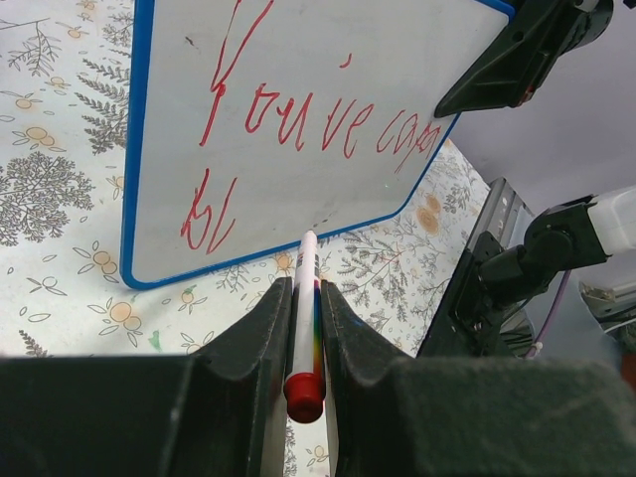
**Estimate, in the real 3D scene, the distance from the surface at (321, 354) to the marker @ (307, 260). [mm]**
about 69mm

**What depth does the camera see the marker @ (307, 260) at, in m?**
about 0.169m

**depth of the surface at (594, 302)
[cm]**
about 68.7cm

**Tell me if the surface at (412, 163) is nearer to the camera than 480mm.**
yep

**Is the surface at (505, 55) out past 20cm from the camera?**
yep

